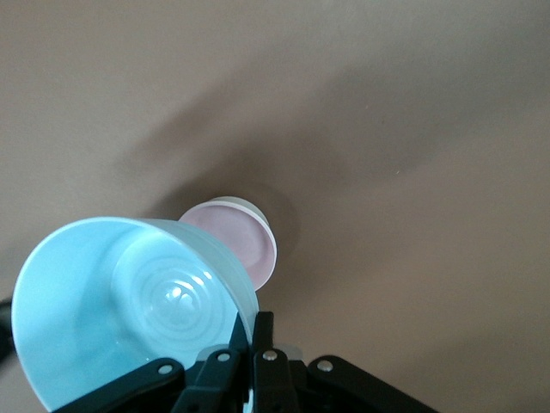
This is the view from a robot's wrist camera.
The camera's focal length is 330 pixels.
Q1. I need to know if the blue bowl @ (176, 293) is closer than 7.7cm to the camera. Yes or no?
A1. No

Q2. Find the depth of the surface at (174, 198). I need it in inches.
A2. 15.5in

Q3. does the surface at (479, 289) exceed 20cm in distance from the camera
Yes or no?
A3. Yes

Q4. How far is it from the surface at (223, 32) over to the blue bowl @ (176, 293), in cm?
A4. 25.8cm

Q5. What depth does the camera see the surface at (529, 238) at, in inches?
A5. 14.7in

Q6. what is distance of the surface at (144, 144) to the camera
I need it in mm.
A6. 371mm

